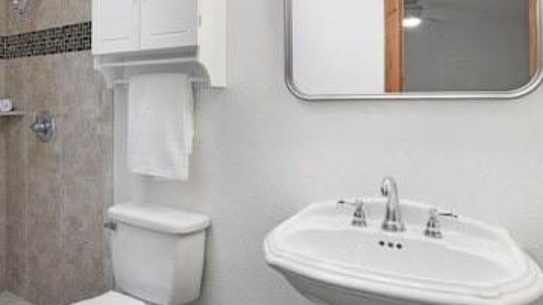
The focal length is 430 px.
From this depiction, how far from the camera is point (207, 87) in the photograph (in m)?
1.76

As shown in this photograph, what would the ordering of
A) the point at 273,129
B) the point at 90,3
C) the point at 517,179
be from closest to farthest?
the point at 517,179 < the point at 273,129 < the point at 90,3

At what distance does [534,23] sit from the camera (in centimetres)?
134

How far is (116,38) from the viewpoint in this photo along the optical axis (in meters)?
1.71

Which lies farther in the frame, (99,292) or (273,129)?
(99,292)

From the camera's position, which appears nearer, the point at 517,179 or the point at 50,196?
the point at 517,179

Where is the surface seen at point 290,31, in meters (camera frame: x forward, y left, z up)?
(1.60, -0.06, 0.45)

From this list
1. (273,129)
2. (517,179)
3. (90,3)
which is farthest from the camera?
(90,3)

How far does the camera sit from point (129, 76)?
6.17 ft

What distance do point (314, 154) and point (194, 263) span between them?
663 mm

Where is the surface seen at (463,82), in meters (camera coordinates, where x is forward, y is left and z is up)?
(1.42, -0.56, 0.22)

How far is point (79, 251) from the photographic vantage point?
7.17 ft

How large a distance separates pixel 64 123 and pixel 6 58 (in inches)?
27.4

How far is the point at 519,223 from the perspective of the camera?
1.43m

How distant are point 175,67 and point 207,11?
0.29 m

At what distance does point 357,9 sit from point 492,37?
15.8 inches

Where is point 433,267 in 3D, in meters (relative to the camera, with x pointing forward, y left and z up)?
(1.38, -0.44, -0.32)

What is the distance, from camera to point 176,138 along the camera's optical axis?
171 cm

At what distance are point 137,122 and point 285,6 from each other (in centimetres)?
77

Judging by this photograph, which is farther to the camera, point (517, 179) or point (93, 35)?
point (93, 35)

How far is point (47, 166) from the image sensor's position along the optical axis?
7.36 feet

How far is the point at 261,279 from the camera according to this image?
1.75 meters

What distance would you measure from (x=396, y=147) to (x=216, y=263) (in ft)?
2.81
